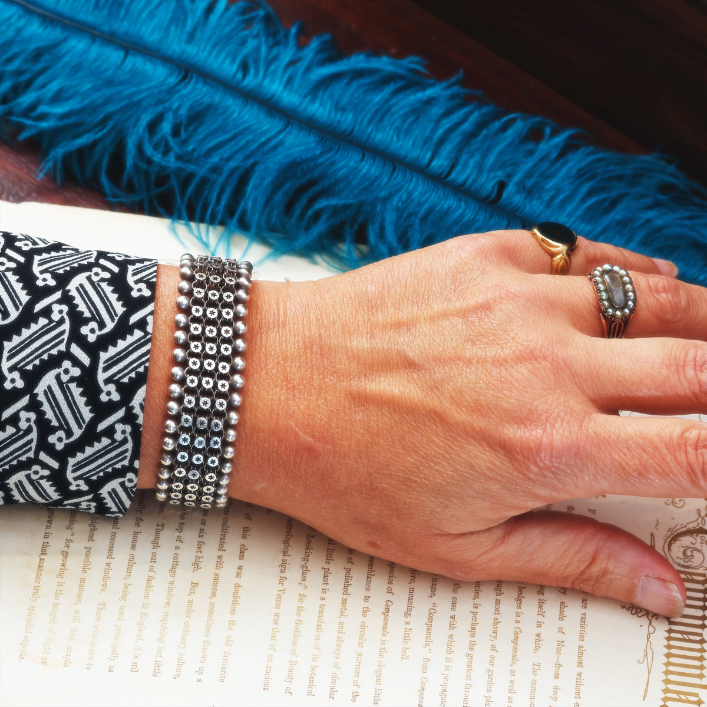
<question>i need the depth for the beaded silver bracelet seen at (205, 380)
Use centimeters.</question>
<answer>24.5 centimeters</answer>
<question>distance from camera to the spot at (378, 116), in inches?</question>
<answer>12.0 inches</answer>
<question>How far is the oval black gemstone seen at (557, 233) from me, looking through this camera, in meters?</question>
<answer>0.276 meters</answer>
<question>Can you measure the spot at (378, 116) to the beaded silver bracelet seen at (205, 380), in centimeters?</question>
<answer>10.2 centimeters</answer>
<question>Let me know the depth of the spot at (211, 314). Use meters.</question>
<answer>0.248 meters</answer>
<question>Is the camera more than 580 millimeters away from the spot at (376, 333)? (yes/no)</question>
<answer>no</answer>
